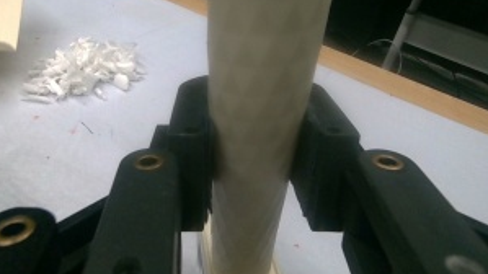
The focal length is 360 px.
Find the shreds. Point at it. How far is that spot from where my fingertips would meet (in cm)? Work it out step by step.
Where the fingertips would meet: at (247, 116), depth ≈ 11.2 cm
Shreds: at (85, 67), depth ≈ 41.8 cm
Ahead = object depth - fingertip depth = 41.8 - 11.2 = 30.6 cm
Right of the fingertips ≈ -16.7 cm
Down from the fingertips ≈ -4.0 cm
Total distance = sqrt(ahead^2 + right^2 + down^2) = sqrt(30.6^2 + (-16.7)^2 + (-4.0)^2) = 35.1 cm
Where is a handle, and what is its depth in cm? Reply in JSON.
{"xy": [275, 23], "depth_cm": 6.5}
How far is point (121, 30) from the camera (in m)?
0.513
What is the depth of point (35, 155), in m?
0.306
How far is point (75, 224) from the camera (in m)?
0.066
